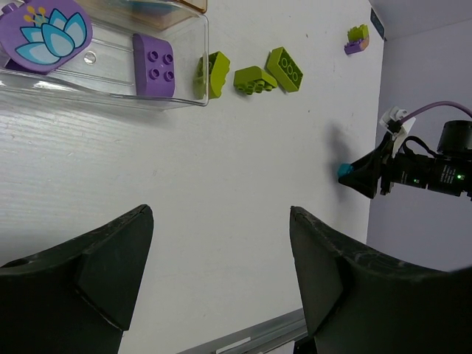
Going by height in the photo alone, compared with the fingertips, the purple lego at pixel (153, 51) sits higher.
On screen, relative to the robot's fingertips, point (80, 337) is lower.
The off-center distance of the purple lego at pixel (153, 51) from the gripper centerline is 0.07 m to the left.
